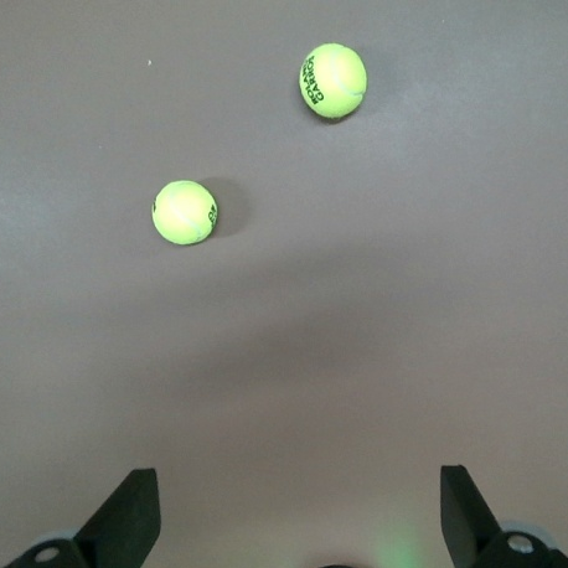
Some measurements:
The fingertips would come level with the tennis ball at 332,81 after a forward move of 12.8 in.
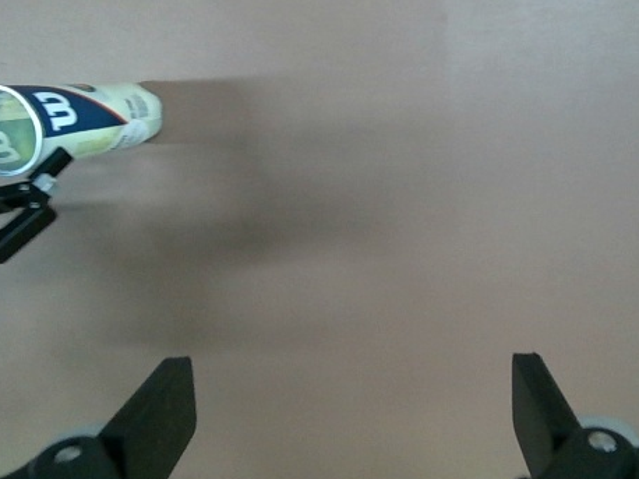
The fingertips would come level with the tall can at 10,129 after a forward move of 12.1 in.
